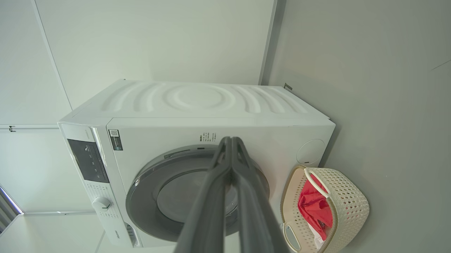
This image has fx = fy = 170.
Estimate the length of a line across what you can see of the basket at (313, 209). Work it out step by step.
Real size: about 28.6 cm
Edge pixels: (280, 209), (369, 209)
Size in the image = 369 - 280 = 89 px
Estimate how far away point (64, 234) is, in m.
1.29
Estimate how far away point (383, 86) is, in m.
0.45
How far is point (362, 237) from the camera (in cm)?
48.3
